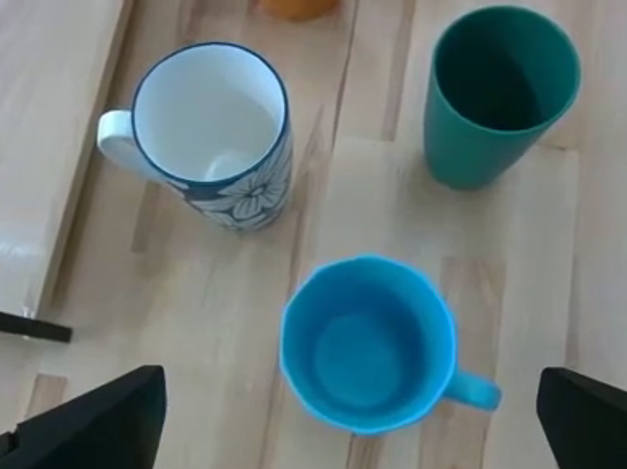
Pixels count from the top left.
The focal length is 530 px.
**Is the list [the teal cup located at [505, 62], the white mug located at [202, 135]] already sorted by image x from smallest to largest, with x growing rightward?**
no

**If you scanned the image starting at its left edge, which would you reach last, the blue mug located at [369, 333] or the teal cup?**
the teal cup

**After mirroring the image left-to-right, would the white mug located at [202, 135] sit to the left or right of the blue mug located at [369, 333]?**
right

